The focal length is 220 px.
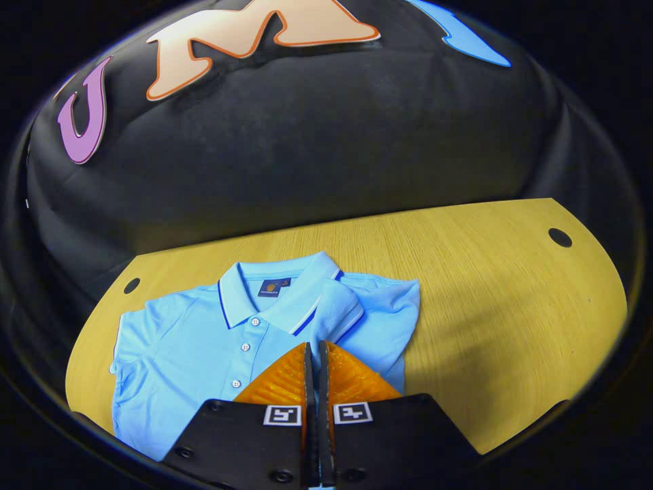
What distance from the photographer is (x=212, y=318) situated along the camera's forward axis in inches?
9.01

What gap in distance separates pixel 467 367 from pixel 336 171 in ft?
1.04

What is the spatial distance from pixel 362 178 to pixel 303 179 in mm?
89

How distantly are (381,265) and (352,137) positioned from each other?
0.20 m

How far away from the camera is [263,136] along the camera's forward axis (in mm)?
255

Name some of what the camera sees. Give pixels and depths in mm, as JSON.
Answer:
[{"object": "shirt", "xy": [199, 347], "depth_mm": 191}, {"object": "collar", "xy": [277, 289], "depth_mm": 265}]

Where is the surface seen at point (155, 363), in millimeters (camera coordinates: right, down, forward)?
(-217, 173, 169)

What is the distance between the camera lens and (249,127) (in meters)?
0.24

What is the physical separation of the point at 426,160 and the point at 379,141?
81 millimetres

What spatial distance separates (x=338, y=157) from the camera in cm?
28.2

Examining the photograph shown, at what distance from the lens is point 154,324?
0.23 meters

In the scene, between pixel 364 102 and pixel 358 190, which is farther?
pixel 358 190

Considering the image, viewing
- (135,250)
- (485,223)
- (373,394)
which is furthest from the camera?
(135,250)

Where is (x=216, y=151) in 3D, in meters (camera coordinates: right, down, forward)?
(-0.160, -0.159, 0.263)

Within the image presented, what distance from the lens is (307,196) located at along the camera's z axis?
0.33 m

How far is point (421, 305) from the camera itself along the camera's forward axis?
203 mm

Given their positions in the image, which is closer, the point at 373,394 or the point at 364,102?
the point at 373,394

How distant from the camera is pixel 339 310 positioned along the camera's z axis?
176 mm
